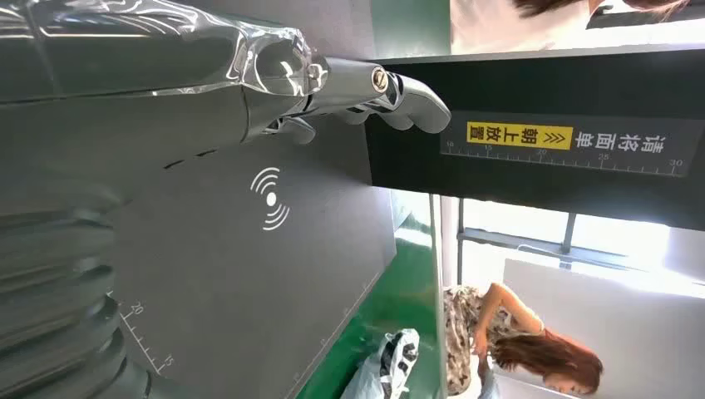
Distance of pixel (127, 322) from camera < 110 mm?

no

